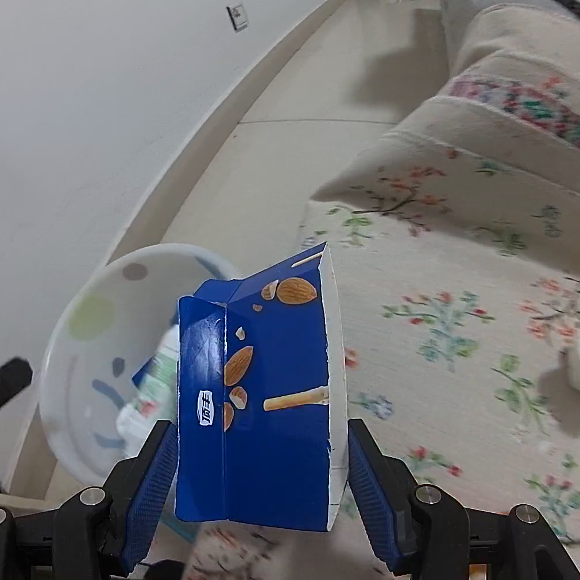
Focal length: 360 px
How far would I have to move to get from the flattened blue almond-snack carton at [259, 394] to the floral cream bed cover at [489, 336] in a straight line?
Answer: ~12.0 cm
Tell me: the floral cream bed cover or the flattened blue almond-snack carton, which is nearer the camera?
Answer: the flattened blue almond-snack carton
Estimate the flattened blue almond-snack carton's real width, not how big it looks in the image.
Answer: ~5.9 cm
